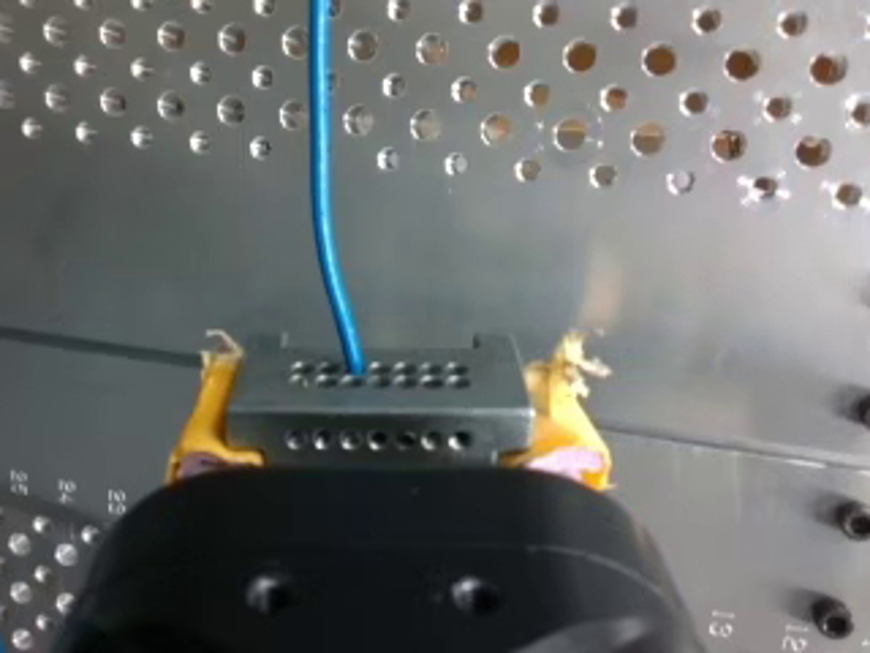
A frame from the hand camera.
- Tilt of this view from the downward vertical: 16 deg
